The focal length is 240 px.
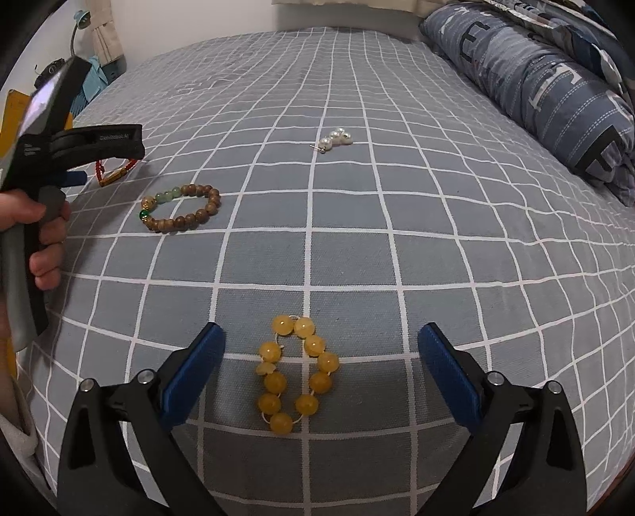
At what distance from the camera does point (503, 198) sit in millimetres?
174

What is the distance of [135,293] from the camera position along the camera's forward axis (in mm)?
117

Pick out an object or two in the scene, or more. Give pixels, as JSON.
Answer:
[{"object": "red bracelet", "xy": [115, 173]}, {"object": "blue striped pillow", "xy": [548, 91]}, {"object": "brown wooden bead bracelet", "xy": [181, 206]}, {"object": "yellow bead bracelet", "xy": [296, 373]}]

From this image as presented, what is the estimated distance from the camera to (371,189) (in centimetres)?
17.1

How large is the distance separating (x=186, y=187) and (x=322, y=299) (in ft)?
0.445

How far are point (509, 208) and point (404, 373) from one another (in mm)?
172

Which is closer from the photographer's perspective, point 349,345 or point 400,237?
point 349,345

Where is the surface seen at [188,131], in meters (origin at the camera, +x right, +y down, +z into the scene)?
(-0.170, -0.158, 0.242)

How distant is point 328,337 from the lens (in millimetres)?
112

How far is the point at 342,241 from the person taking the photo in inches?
5.63

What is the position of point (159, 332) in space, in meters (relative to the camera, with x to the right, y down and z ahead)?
(-0.090, 0.041, 0.107)

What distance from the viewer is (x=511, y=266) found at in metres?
0.137

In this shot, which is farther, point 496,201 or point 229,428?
point 496,201

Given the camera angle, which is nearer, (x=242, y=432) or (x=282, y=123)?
(x=242, y=432)

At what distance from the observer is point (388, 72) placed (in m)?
0.451

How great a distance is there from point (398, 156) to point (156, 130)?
333 millimetres

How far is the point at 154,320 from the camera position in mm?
110

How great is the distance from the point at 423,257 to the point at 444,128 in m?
0.223
